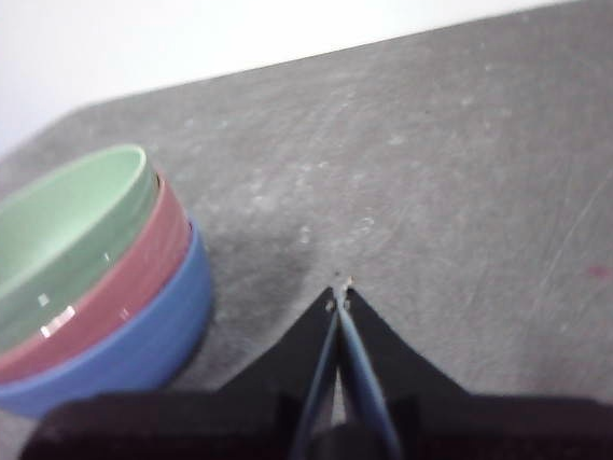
<question>lateral/vertical alignment correction for the blue bowl at x=140, y=357
Answer in a sentence.</question>
<answer>Before approaching the blue bowl at x=140, y=357, the arm must first move 10.0cm left and 8.8cm down.</answer>
<question>Lateral offset direction of the green bowl at x=61, y=231 relative to the TCP: left or right? Answer in a sentence.</question>
<answer>To reach the green bowl at x=61, y=231, the hand has to go left.</answer>
<question>Along the approach axis only, how far from the fingertips to the green bowl at x=61, y=231? Answer in a sentence.</question>
<answer>Along where the gripper points, the separation between its tips and the green bowl at x=61, y=231 is 18.9cm.</answer>
